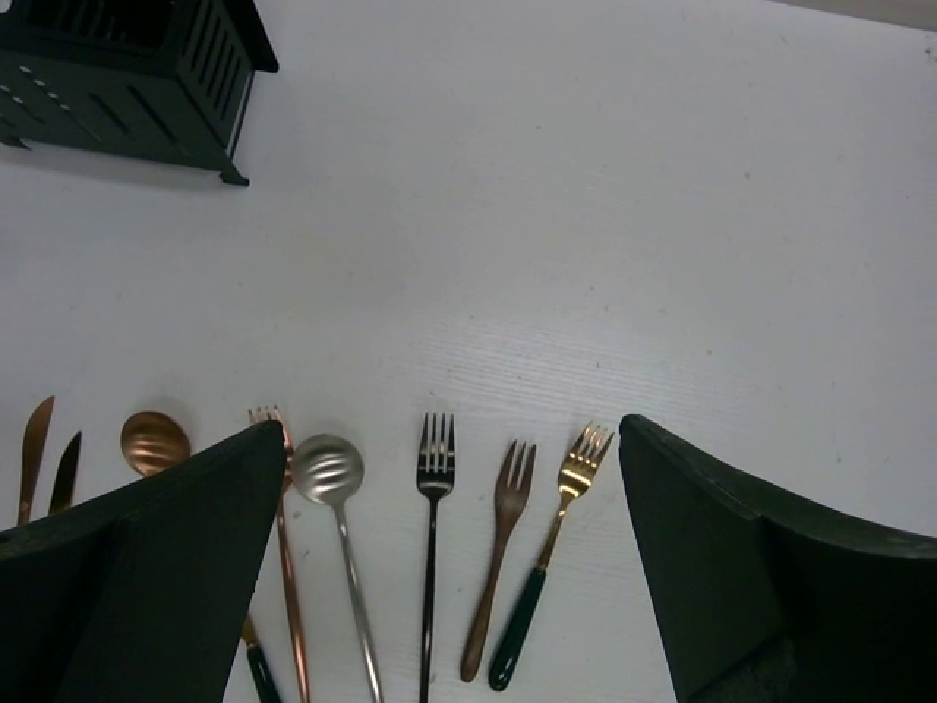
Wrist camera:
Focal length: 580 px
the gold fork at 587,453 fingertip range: 28.5 cm.
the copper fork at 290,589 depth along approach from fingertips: 4.8 cm.
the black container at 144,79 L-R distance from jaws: Left by 17.6 cm.
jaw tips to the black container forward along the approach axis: 24.3 cm.
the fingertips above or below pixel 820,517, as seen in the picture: Above.
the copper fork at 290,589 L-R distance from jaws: Left by 11.6 cm.
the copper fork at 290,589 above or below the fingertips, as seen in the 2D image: Below.
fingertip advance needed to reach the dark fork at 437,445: 13.3 cm.
